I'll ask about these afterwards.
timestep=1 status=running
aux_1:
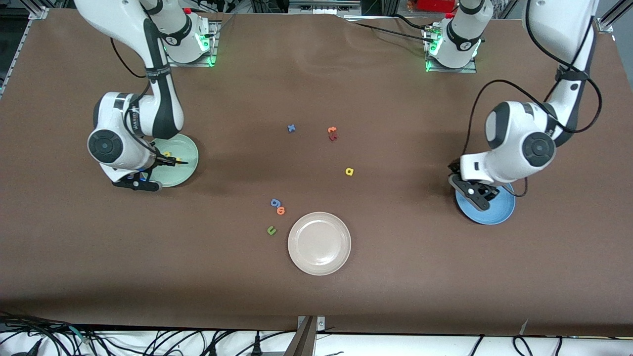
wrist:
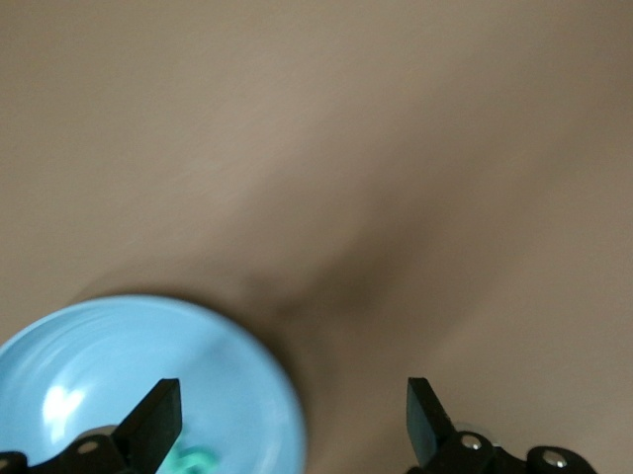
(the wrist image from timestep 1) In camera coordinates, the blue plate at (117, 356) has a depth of 23.9 centimeters.
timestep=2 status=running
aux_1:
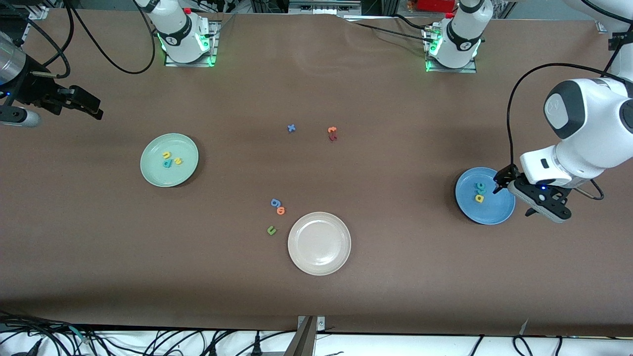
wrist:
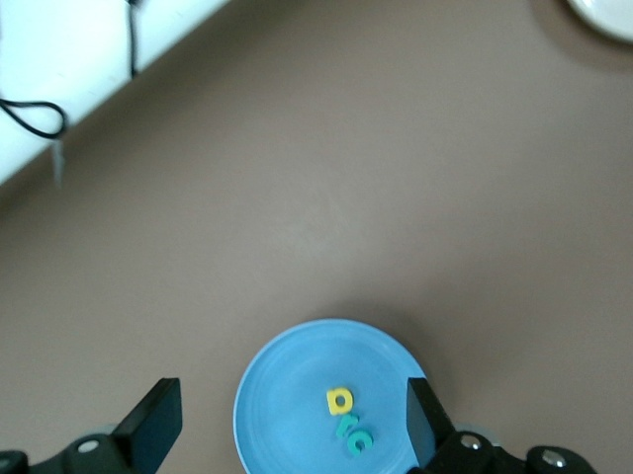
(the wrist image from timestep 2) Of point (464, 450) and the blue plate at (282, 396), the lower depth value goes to point (464, 450).
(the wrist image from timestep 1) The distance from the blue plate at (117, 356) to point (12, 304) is 7.2 centimeters.
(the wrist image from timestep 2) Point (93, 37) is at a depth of 42.5 centimeters.
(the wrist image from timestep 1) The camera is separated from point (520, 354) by 26.9 centimeters.
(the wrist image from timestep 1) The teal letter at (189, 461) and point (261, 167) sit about 19.7 centimeters from each other.
